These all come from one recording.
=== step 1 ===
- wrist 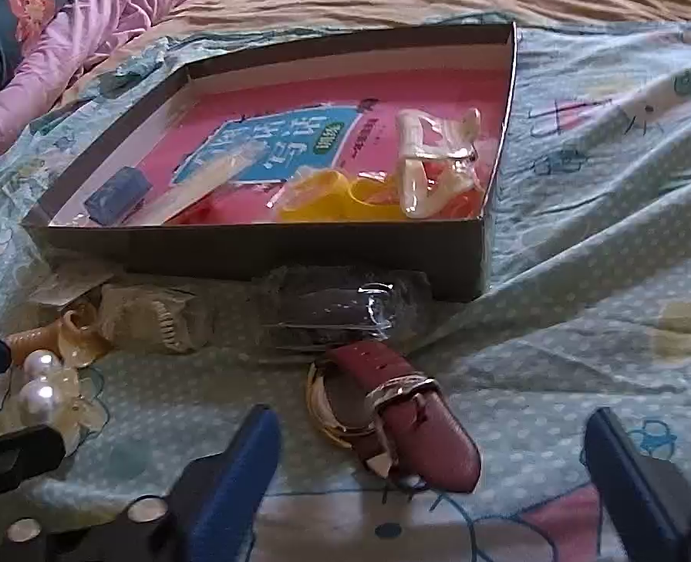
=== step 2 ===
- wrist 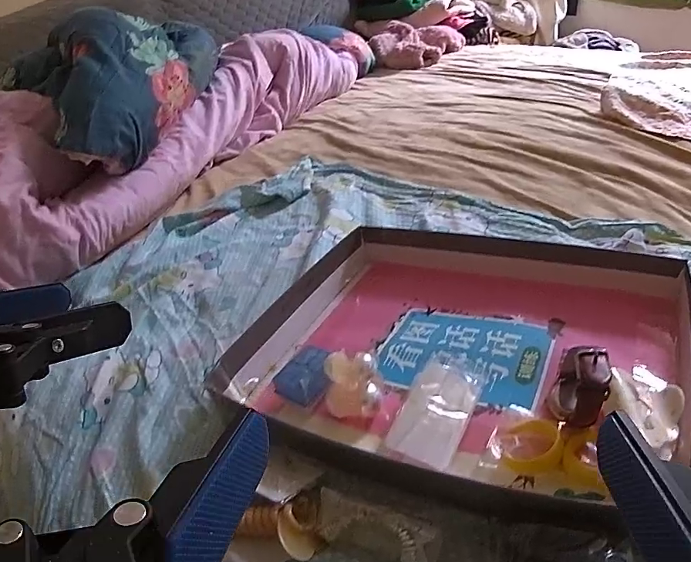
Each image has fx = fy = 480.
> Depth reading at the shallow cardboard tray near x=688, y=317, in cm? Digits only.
26.4
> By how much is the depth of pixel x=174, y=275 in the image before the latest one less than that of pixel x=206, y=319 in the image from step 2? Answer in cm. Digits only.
22.0
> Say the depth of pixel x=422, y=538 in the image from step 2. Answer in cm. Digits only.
20.2
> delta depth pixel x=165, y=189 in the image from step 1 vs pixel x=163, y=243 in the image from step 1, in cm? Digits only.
8.9
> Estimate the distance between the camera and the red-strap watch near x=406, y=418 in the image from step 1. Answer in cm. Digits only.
9.2
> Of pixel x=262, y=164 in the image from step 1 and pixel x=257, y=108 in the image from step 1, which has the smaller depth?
pixel x=262, y=164 in the image from step 1
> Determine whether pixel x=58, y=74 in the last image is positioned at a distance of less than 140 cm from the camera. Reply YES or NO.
YES
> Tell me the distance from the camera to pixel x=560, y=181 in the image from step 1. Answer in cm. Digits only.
21.1
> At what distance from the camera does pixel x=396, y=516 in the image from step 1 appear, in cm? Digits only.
12.4
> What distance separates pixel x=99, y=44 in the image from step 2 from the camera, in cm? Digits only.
59.1
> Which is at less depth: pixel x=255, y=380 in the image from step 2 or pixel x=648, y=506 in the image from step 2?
pixel x=648, y=506 in the image from step 2
